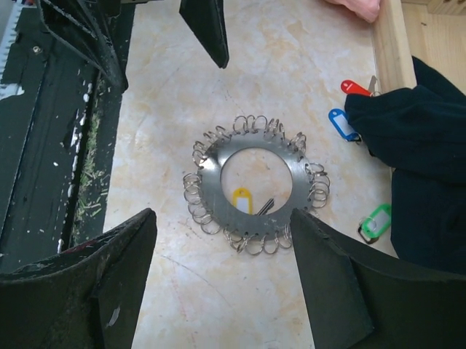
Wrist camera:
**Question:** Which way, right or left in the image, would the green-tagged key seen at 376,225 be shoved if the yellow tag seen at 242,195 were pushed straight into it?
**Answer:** Right.

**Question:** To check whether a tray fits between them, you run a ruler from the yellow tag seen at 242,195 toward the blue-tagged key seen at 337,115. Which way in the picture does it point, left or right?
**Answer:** Right.

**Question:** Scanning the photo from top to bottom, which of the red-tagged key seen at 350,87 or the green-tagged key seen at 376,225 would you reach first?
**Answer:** The red-tagged key.

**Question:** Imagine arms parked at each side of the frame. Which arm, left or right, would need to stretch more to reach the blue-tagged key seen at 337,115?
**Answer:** Left.

